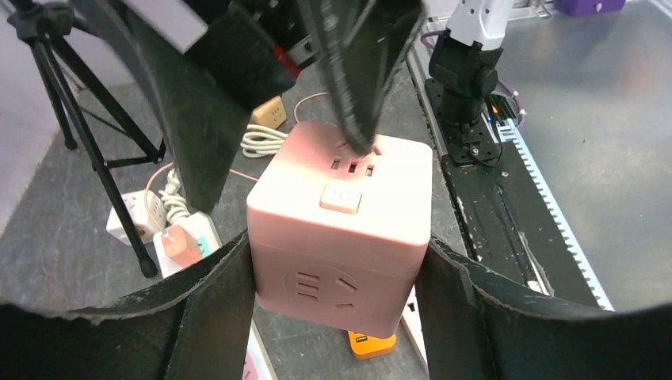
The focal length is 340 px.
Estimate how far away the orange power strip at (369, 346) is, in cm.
38.0
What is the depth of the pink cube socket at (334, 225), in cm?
10.3
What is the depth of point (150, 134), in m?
0.641
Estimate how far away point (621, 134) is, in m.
0.515
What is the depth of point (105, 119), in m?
0.681
